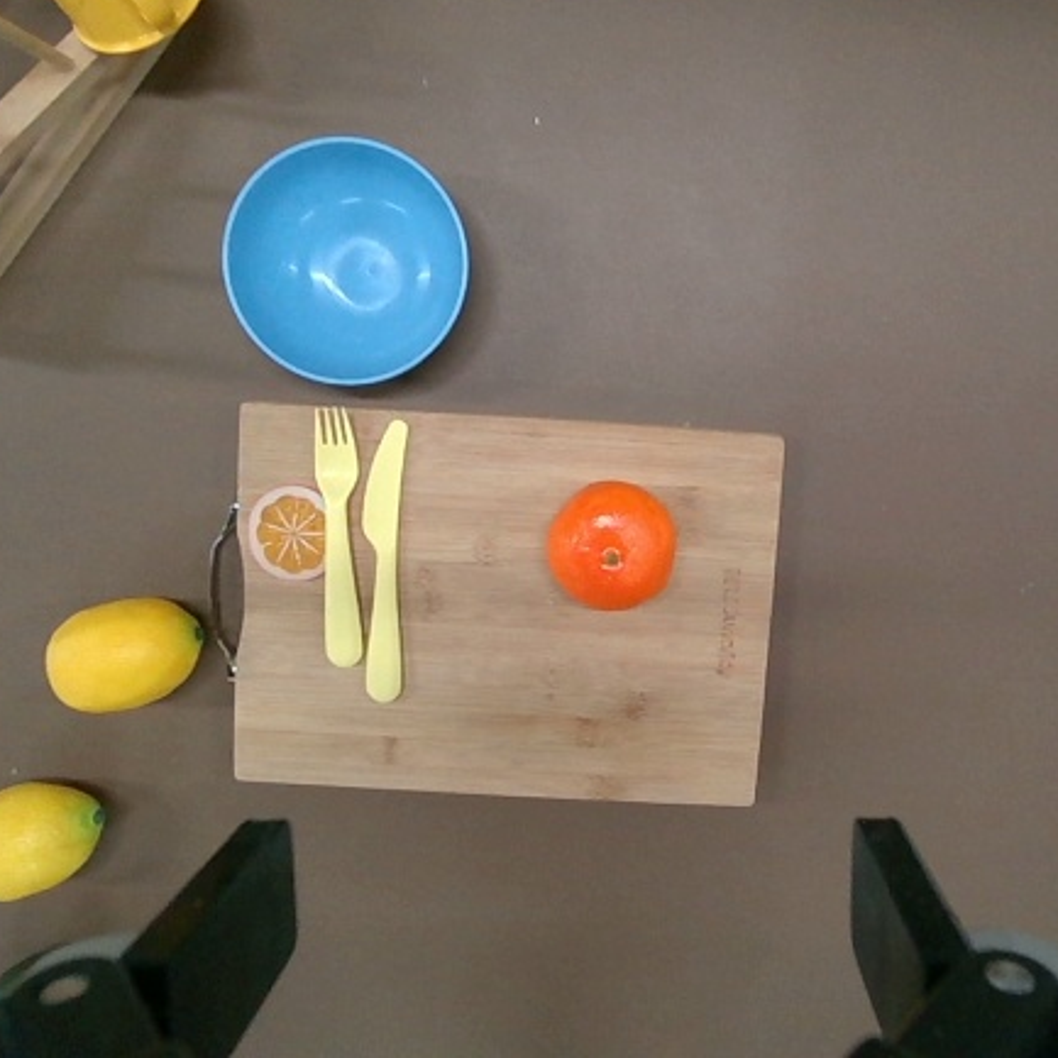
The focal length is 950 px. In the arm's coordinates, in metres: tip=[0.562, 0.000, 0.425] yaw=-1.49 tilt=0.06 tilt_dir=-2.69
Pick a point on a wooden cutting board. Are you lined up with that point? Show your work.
Wooden cutting board: pixel (538, 697)
Spot straight below the gripper: (604, 500)
Offset right in the picture ≈ -0.045 m
Offset up in the picture ≈ -0.131 m
Picture right, in the arm's axes = (cos(yaw), sin(yaw)) = (cos(-1.49), sin(-1.49)) = (0.081, -0.997)
Picture up, in the arm's axes = (-sin(yaw), cos(yaw)) = (0.997, 0.081)
Move = offset right * picture right + offset up * picture up = -0.045 * (0.081, -0.997) + (-0.131) * (0.997, 0.081) = (-0.134, 0.034) m
Target = tip + move = (0.562, 0.000) + (-0.134, 0.034) = (0.428, 0.034) m
Distance to move = sqrt((-0.134)^2 + 0.034^2) = 0.138 m
Lined up (within 0.02 m)? 0.138 >= 0.02, so no
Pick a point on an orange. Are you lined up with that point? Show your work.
Orange: pixel (614, 533)
Spot straight below the gripper: (604, 500)
Offset right in the picture ≈ 0.005 m
Offset up in the picture ≈ -0.017 m
Picture right, in the arm's axes = (cos(yaw), sin(yaw)) = (cos(-1.49), sin(-1.49)) = (0.081, -0.997)
Picture up, in the arm's axes = (-sin(yaw), cos(yaw)) = (0.997, 0.081)
Move = offset right * picture right + offset up * picture up = 0.005 * (0.081, -0.997) + (-0.017) * (0.997, 0.081) = (-0.017, -0.006) m
Target = tip + move = (0.562, 0.000) + (-0.017, -0.006) = (0.545, -0.006) m
Distance to move = sqrt((-0.017)^2 + (-0.006)^2) = 0.018 m
Lined up (within 0.02 m)? 0.018 < 0.02, so yes
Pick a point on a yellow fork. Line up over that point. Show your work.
Yellow fork: pixel (338, 470)
Spot straight below the gripper: (604, 500)
Offset right in the picture ≈ -0.160 m
Offset up in the picture ≈ 0.016 m
Picture right, in the arm's axes = (cos(yaw), sin(yaw)) = (cos(-1.49), sin(-1.49)) = (0.081, -0.997)
Picture up, in the arm's axes = (-sin(yaw), cos(yaw)) = (0.997, 0.081)
Move = offset right * picture right + offset up * picture up = -0.160 * (0.081, -0.997) + 0.016 * (0.997, 0.081) = (0.003, 0.161) m
Target = tip + move = (0.562, 0.000) + (0.003, 0.161) = (0.565, 0.161) m
Distance to move = sqrt(0.003^2 + 0.161^2) = 0.161 m
Lined up to begin with (within 0.02 m)? 0.161 >= 0.02, so no
